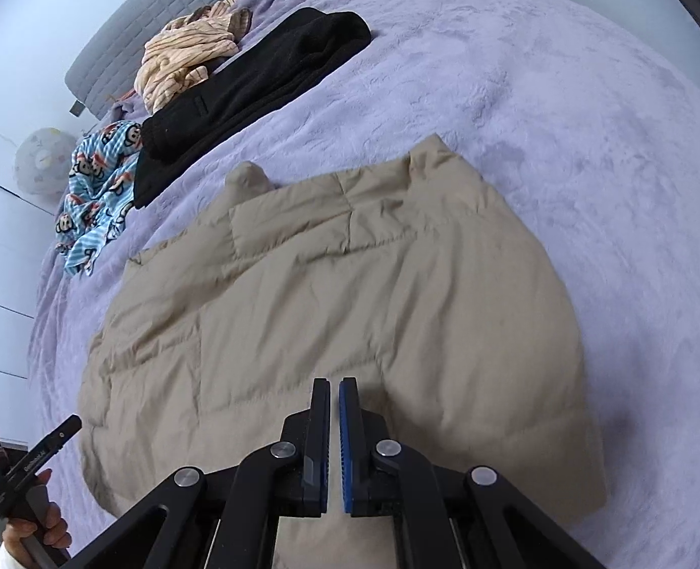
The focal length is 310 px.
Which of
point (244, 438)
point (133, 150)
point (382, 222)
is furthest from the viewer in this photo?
point (133, 150)

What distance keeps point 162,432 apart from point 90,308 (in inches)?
18.72

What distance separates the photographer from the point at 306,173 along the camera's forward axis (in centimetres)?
30.0

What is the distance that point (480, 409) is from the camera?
114 mm

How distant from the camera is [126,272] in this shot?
1.011 feet

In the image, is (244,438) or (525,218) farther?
(525,218)

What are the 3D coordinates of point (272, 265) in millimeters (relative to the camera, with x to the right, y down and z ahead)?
(-47, -12, 186)

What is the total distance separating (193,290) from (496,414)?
0.213 m

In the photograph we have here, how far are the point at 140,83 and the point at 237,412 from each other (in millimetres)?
1027

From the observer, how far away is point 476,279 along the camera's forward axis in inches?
5.57

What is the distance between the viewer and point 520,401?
0.357ft

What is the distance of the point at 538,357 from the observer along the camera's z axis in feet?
0.371

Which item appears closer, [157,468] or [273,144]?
[157,468]

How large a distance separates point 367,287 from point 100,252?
2.078 feet

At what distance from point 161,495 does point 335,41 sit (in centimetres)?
52.1

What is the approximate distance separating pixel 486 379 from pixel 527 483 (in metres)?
0.051

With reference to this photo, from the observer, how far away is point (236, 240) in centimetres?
21.9

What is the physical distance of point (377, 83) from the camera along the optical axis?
1.047 ft

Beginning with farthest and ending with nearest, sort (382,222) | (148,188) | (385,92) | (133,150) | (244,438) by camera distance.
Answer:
(133,150)
(148,188)
(385,92)
(382,222)
(244,438)

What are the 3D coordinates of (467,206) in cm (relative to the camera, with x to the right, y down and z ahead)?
(6.8, -4.6, 16.8)

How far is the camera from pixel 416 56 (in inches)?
12.37

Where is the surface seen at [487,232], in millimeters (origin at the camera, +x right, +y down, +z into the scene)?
(73, -29, 153)
